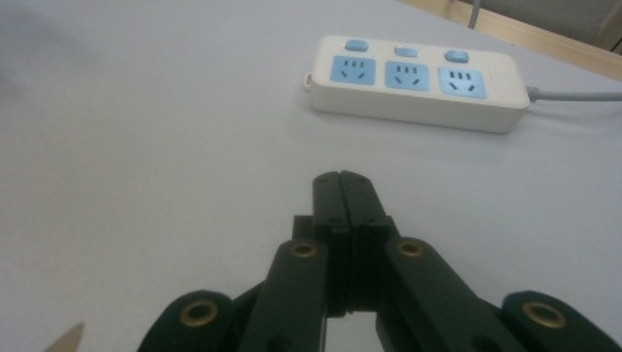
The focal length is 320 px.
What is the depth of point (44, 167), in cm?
22.6
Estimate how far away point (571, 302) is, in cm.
18.2
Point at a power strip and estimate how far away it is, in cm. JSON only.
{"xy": [414, 82], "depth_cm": 24.3}
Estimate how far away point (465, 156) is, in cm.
24.2
